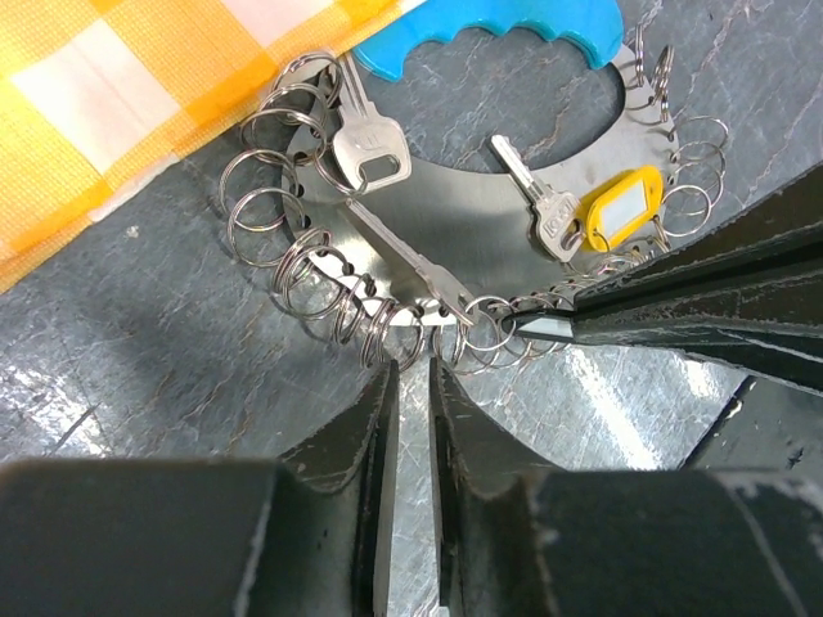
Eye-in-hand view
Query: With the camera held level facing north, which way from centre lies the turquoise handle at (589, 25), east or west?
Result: East
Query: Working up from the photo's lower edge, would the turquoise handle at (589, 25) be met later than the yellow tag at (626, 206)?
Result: Yes
